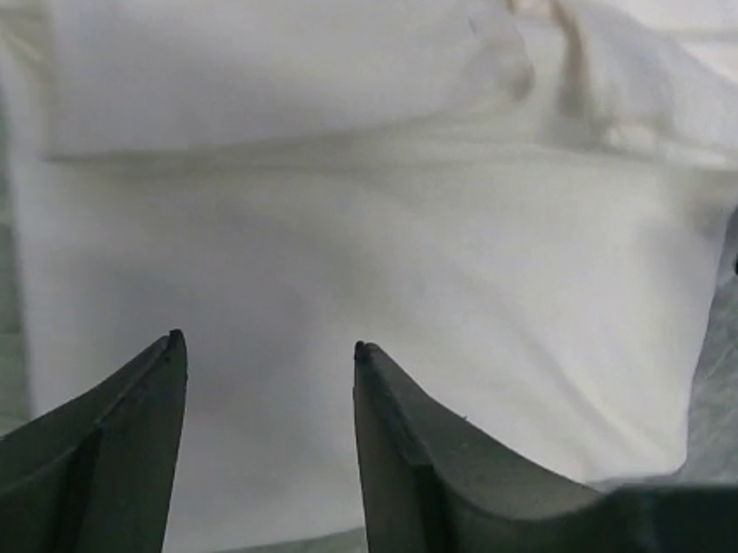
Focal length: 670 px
**What distance separates the spot at pixel (603,266) from the camera? Answer in mm.**
256 millimetres

**Now determine: the spot at pixel (572,252) or the spot at pixel (9,110), which is farther from the camera?**
The spot at pixel (572,252)

**how far is it the spot at pixel (572,252) to the spot at pixel (617,274)
Answer in mm.**
26 millimetres

**How much distance separates the camera from the spot at pixel (617,274)? Answer in mm.**
261 millimetres

